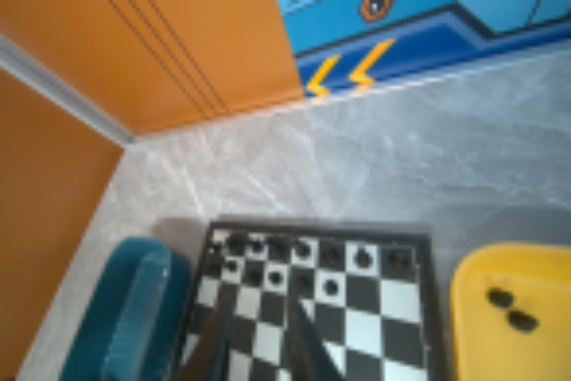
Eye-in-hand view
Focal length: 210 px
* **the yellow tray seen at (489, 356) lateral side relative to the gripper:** Right.
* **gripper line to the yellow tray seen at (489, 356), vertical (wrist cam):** 133 mm down.
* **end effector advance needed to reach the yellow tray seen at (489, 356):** 45 mm.
